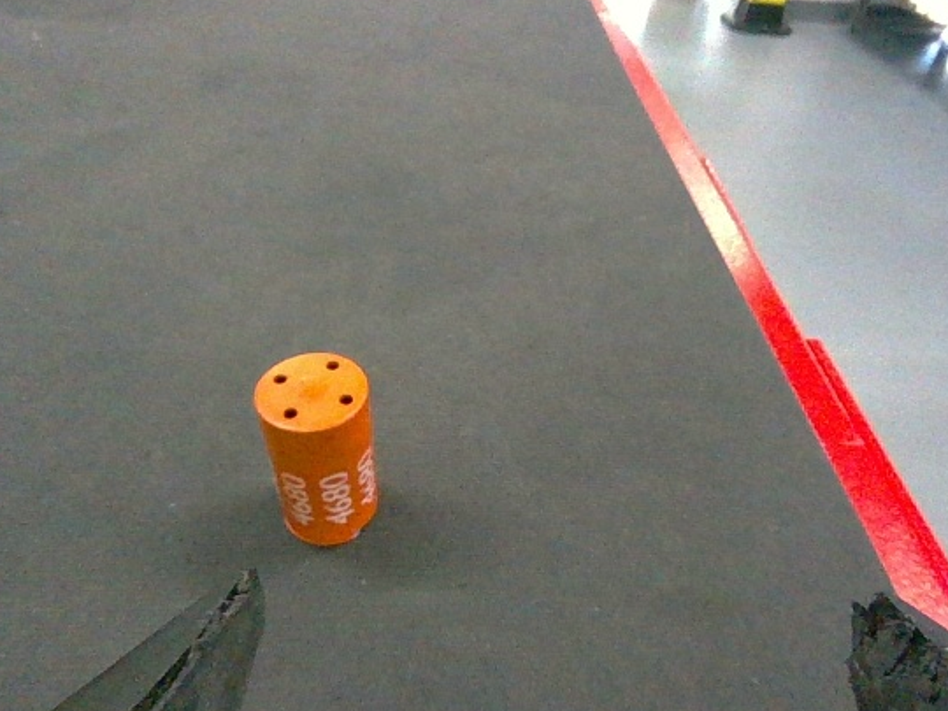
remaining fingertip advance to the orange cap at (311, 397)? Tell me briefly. Approx. 16.5 centimeters.
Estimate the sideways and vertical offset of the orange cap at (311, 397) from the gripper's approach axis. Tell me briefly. It's 8.3 centimeters left and 6.5 centimeters down.
